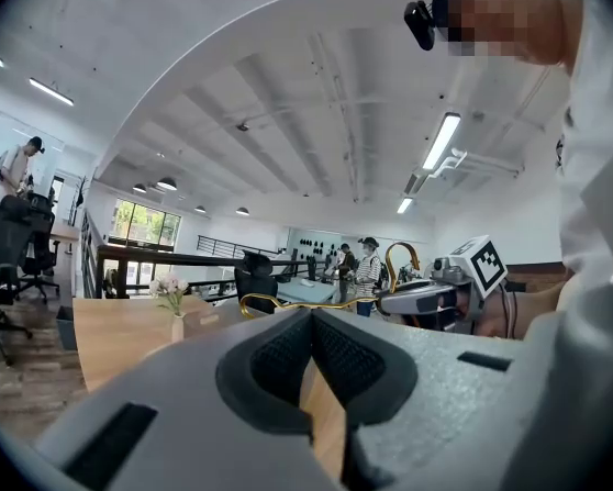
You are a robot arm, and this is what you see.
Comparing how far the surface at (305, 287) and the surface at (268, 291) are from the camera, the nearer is the surface at (268, 291).
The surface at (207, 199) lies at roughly 672 centimeters from the camera.
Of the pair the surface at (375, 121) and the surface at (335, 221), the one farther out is the surface at (335, 221).
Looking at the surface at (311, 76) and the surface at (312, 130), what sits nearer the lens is the surface at (311, 76).
